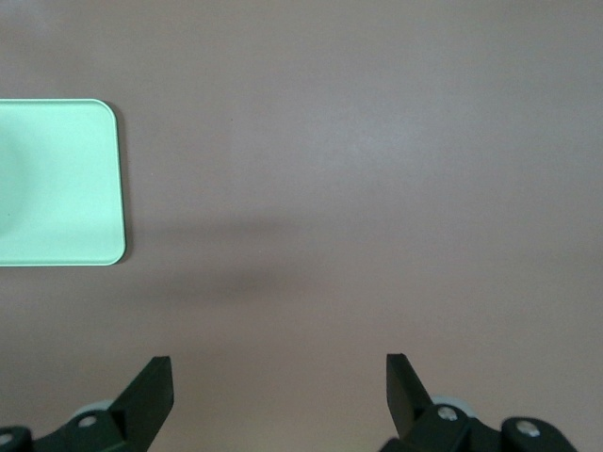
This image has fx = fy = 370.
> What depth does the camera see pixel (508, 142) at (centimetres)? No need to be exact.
58
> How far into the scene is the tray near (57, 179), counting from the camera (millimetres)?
583
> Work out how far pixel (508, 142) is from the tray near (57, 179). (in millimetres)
726
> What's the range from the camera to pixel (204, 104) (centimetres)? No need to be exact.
57
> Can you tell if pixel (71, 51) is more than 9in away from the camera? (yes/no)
yes
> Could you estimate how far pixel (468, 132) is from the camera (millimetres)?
574
